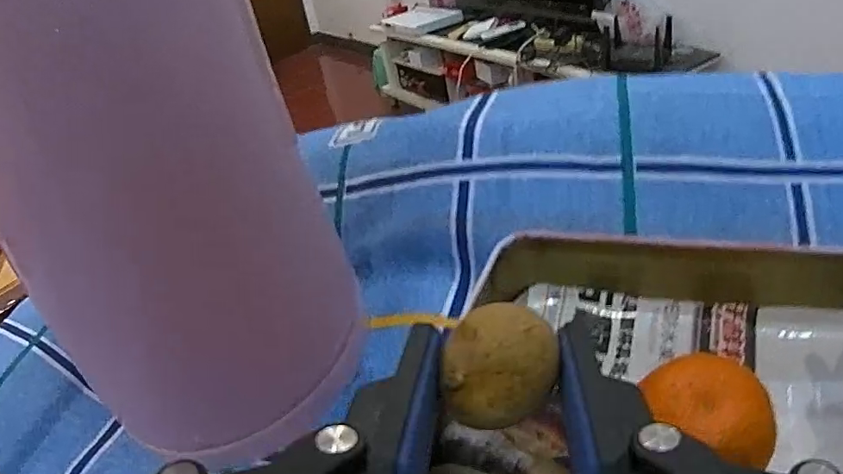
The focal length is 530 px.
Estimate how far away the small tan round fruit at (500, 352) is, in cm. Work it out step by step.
Real size ≈ 2.8 cm
Opposite edges: (500, 302), (500, 428)
Size in pixels = 428 - 302 = 126 px
Distance from the camera = focal length × real size / size in pixels = 530 × 2.8 / 126 = 11.8 cm
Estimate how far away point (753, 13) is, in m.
1.269
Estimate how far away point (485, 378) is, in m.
0.108
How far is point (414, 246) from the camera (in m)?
0.258
